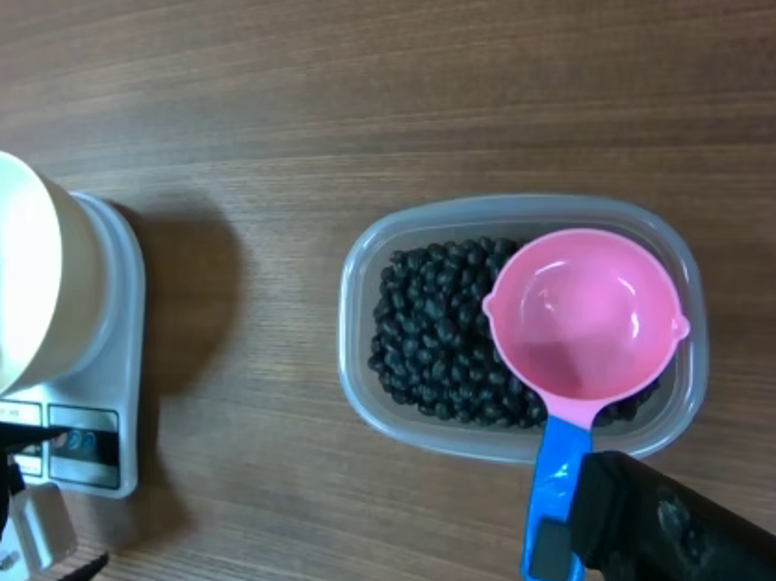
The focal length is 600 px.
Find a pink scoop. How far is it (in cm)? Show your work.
Location: (580, 305)
Edges: (525, 246), (644, 386)
Apparent span = √((644 − 525)² + (386 − 246)²) = 184 px
Real span ≈ 7.4 cm
Distance from the camera = focal length × real span ÷ apparent span = 600 × 7.4 ÷ 184 = 24.1 cm
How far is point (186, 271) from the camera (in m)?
0.437
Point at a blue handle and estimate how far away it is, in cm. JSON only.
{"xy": [569, 438], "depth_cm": 25.1}
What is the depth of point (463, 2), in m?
0.383
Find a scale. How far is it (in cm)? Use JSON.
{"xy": [86, 401], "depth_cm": 42.8}
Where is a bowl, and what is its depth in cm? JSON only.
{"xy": [518, 216], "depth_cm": 28.2}
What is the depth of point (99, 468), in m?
0.421
